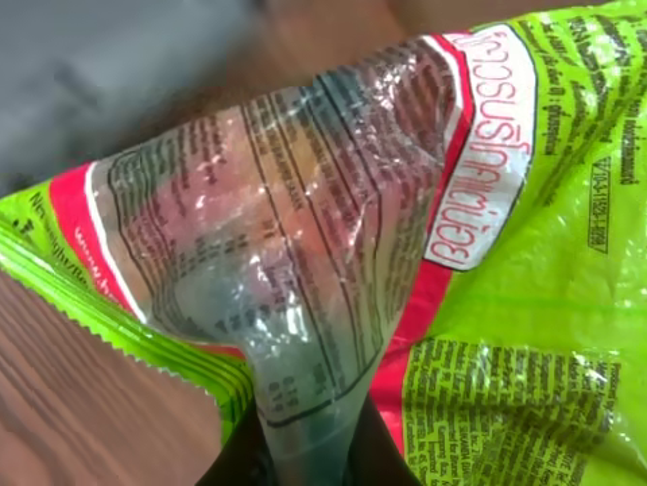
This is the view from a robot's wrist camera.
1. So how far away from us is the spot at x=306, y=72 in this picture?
approx. 529 millimeters
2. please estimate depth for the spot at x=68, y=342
approx. 380 millimeters
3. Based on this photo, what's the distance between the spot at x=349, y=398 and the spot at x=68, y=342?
approx. 385 millimeters
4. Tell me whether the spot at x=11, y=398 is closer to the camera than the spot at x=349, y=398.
no
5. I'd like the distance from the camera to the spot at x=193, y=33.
approx. 425 millimeters
